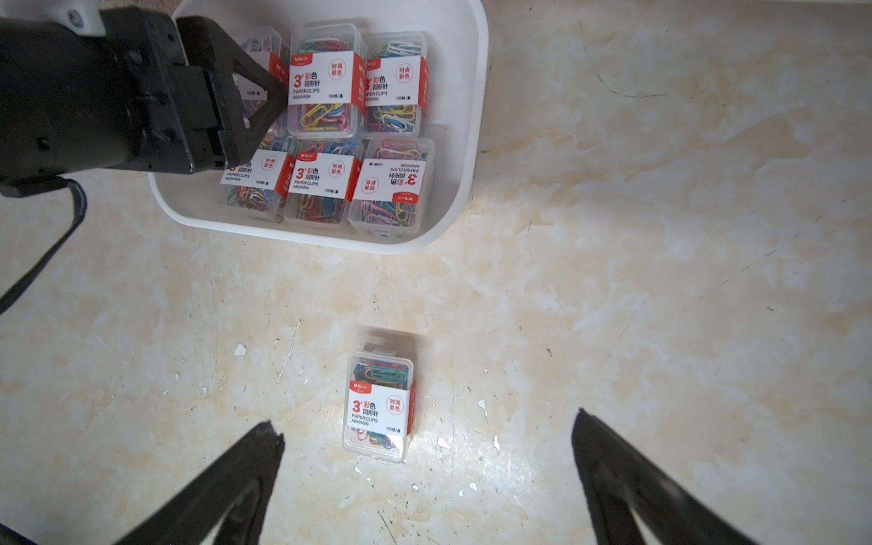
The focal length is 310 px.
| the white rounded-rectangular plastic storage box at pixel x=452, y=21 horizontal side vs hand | right |
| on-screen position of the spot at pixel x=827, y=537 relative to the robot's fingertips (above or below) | below |
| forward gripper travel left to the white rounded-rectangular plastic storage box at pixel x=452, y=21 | 19.0 cm |
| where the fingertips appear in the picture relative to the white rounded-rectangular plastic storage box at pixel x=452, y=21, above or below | below |
